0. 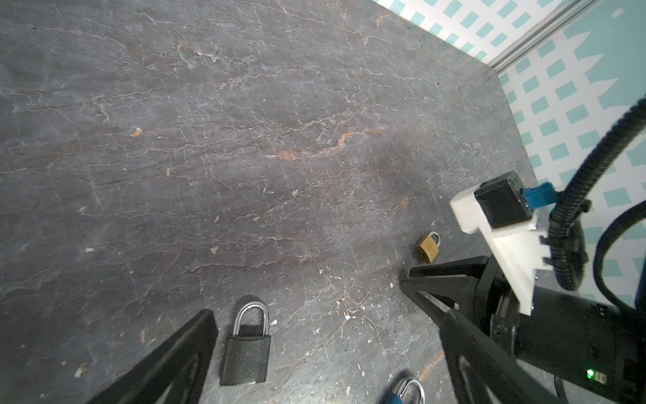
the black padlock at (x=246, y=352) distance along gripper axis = 40 mm.
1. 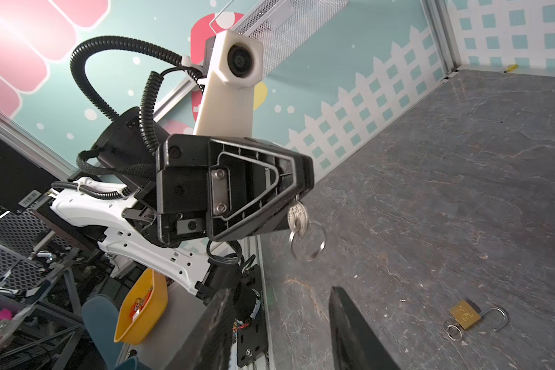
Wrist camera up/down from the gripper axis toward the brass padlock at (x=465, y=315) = Down.
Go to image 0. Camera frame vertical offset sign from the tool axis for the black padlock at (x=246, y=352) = Down.
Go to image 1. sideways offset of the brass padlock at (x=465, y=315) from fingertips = 231 mm to the right.
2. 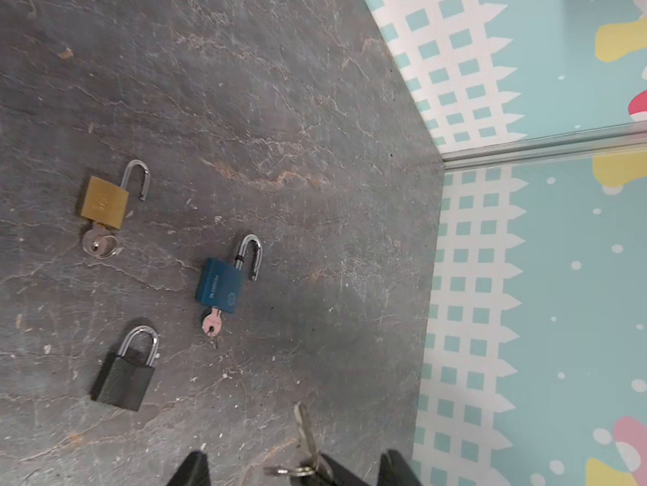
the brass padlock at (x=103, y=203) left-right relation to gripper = Left.
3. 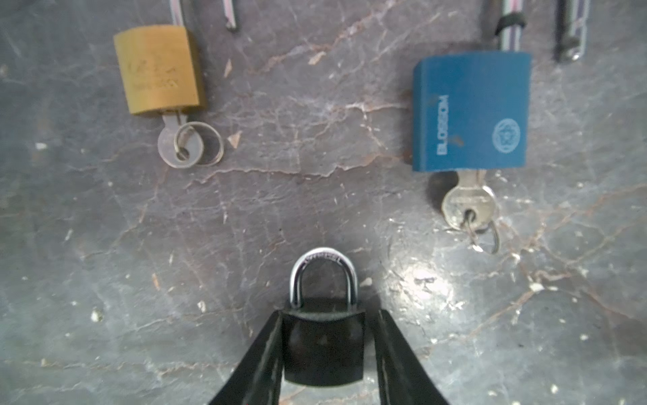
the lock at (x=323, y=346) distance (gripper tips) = 12 mm.
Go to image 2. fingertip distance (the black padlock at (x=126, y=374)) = 178 mm.
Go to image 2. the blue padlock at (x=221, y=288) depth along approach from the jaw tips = 196 mm.
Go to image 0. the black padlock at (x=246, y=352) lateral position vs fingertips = 58 mm to the left.
